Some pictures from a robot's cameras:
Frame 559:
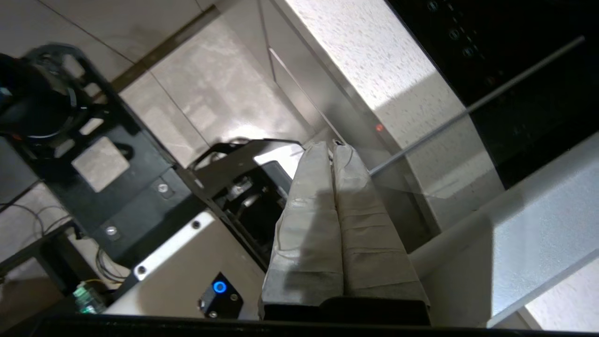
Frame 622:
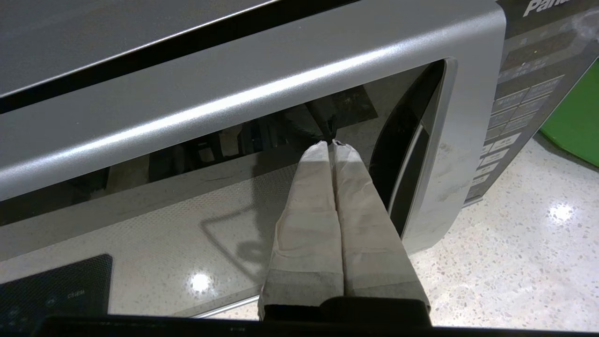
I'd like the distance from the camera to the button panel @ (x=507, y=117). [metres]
0.181 metres
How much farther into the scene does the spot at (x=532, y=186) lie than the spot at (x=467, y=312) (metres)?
0.046 metres
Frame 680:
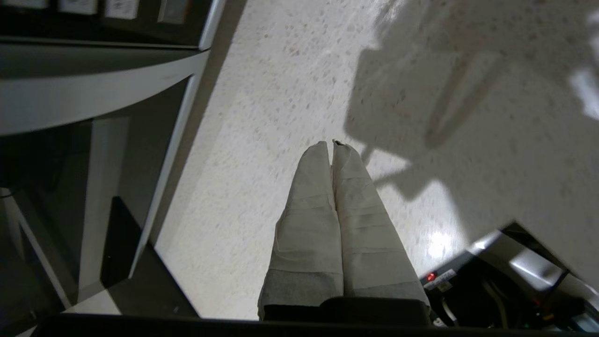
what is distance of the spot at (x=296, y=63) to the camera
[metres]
0.197 metres
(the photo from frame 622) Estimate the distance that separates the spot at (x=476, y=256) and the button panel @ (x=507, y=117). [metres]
0.186 metres
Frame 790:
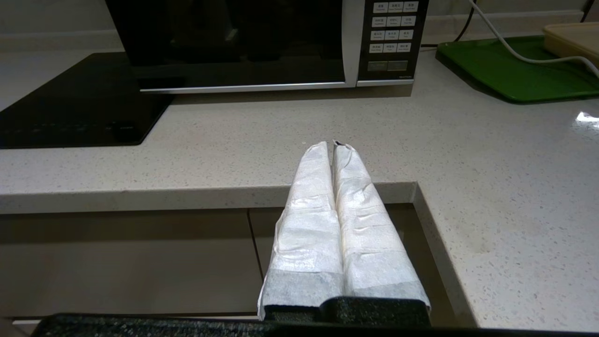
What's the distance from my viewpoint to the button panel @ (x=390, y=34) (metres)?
0.469 metres
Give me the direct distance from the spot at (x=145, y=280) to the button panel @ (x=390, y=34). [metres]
0.607 metres
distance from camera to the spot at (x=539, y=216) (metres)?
0.323 metres
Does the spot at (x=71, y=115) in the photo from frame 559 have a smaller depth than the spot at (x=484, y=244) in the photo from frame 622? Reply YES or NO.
NO
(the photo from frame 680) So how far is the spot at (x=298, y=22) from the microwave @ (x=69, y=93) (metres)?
0.130 metres
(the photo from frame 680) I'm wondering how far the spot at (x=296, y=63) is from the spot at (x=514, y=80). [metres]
0.122 metres
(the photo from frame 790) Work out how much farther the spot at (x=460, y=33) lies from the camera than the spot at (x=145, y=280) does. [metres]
0.231 metres
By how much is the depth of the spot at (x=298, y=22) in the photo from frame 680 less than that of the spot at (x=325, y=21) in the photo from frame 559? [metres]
0.192 metres
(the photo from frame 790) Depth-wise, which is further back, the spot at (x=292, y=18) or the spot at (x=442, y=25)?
The spot at (x=442, y=25)
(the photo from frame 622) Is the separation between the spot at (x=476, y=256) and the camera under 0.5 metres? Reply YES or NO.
YES
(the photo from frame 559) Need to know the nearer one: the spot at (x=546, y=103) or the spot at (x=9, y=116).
The spot at (x=9, y=116)
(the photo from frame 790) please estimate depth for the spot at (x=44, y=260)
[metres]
0.504 metres
